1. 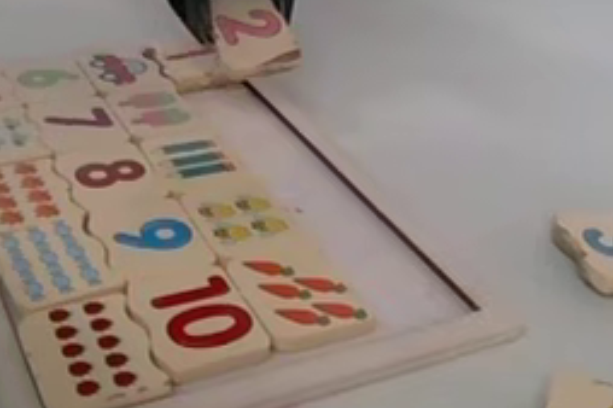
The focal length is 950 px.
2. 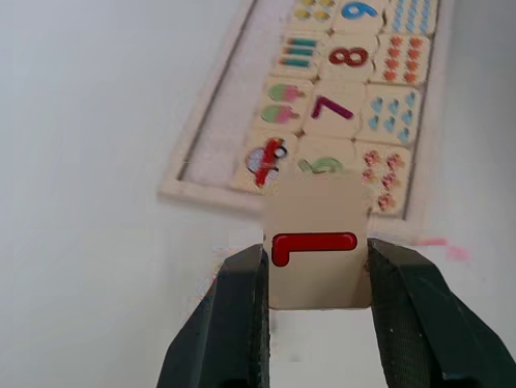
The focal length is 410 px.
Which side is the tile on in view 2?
right
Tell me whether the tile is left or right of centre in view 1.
left
